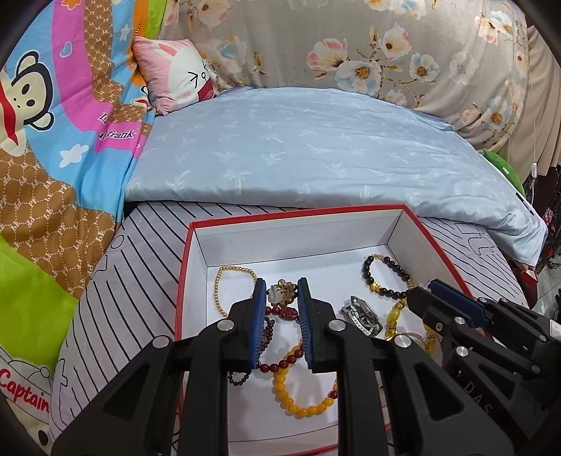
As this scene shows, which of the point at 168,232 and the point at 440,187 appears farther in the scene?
the point at 440,187

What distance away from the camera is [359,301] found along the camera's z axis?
179 mm

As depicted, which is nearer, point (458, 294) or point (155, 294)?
point (458, 294)

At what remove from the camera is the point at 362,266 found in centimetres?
22.9

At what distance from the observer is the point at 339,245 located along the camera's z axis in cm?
23.7

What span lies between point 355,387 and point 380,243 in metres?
0.229

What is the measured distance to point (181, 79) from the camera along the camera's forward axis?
1.890 ft

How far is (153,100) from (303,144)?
1.916ft

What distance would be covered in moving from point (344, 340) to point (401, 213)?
201mm

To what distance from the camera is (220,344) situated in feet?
0.225

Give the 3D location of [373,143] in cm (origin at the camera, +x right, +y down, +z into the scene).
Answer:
(21.3, -19.4, 43.7)

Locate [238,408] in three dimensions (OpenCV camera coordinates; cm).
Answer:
(-3.2, 14.0, 12.1)

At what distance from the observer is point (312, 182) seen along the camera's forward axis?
290 millimetres

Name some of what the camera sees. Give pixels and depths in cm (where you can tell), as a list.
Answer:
- dark bead bracelet (390, 265)
- red-rimmed white box (196, 239): 19.0 cm
- gold bead bracelet (219, 281)
- light blue quilt (316, 154): 35.8 cm
- yellow bead bracelet (298, 403)
- colourful cartoon blanket (53, 158)

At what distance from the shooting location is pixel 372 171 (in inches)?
13.02

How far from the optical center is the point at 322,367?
65 mm

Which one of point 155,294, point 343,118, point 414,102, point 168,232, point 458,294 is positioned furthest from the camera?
point 414,102

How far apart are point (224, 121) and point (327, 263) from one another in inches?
17.37
